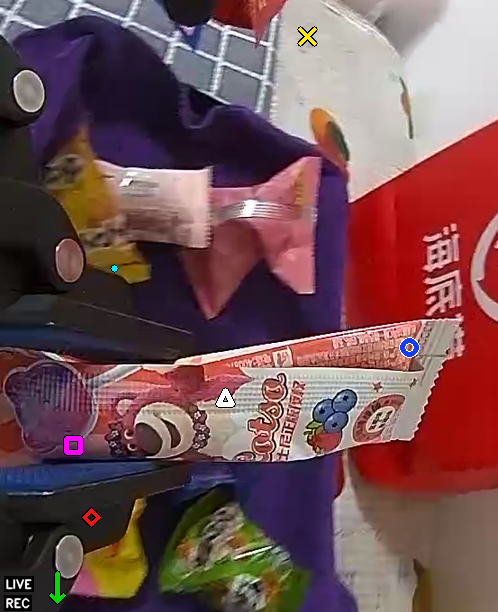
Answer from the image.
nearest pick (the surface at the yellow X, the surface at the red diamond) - The surface at the red diamond.
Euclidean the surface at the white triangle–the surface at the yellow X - 48.1cm.
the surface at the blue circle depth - 11.8cm.
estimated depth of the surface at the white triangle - 10.8cm.
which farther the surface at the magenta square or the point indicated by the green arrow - The surface at the magenta square.
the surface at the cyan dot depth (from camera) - 27.9cm.
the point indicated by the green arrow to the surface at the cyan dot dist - 22.1cm.
